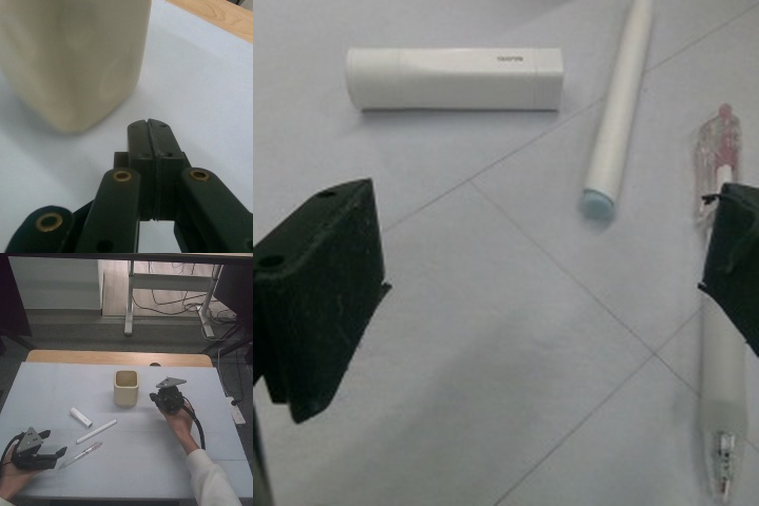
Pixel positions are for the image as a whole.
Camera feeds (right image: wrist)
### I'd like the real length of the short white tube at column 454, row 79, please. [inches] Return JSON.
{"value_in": 3.5}

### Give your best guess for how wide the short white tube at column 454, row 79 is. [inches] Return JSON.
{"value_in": 0.9}

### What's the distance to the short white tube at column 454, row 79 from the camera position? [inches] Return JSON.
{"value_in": 7.4}

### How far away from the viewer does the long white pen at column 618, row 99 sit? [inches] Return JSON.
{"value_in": 7.6}

